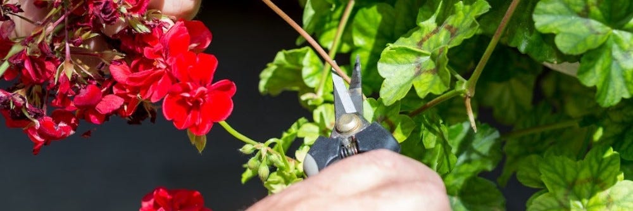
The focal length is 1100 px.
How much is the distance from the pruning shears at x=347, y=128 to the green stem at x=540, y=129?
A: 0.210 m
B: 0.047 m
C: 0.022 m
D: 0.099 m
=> A
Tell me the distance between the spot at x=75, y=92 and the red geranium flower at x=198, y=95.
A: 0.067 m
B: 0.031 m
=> A
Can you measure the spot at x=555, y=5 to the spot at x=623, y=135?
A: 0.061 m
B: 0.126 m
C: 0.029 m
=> B
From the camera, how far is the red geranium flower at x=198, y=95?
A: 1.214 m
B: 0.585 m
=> B
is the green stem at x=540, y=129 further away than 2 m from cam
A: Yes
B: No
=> B
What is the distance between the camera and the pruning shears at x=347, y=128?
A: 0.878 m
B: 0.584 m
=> B
